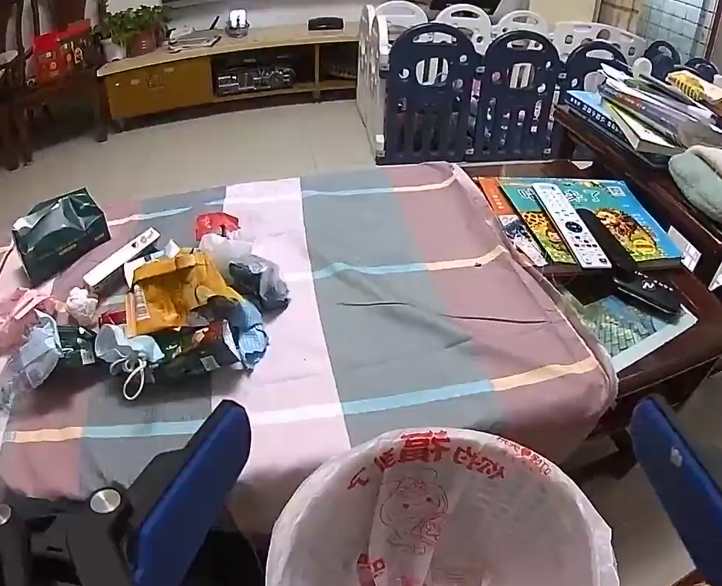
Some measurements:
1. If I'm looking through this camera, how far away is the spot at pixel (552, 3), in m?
About 2.179 metres
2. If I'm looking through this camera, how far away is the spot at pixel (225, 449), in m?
About 0.110 metres
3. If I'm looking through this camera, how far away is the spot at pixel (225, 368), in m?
About 0.477 metres
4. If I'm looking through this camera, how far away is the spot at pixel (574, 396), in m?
About 0.434 metres
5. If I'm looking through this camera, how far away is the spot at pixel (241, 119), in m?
About 2.280 metres
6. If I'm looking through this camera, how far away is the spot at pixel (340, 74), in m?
About 2.374 metres
